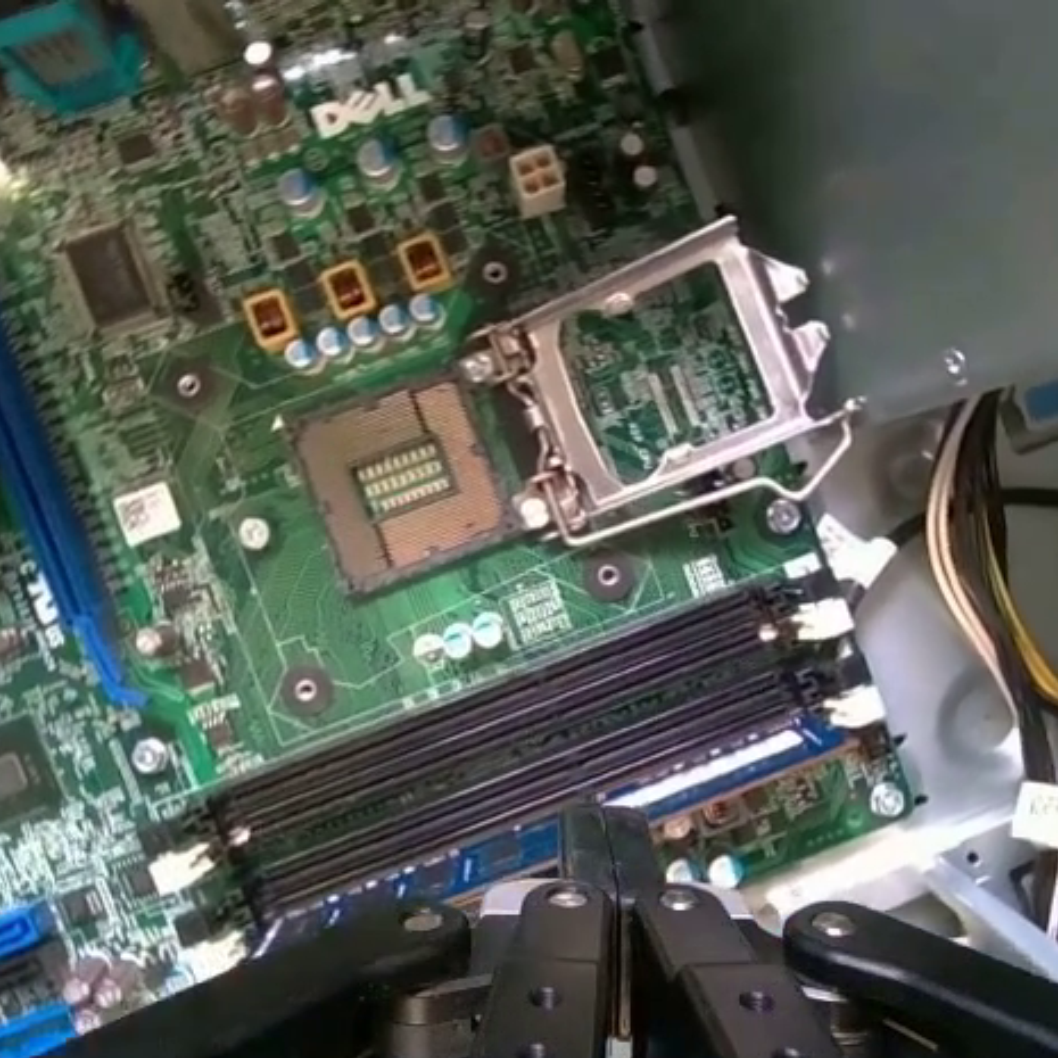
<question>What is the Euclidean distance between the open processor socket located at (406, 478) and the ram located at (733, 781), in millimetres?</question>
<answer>98 millimetres</answer>
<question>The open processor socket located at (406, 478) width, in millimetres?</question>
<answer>39 millimetres</answer>
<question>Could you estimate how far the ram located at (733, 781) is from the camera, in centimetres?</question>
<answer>18.1 centimetres</answer>
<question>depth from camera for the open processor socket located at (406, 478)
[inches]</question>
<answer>8.1 inches</answer>
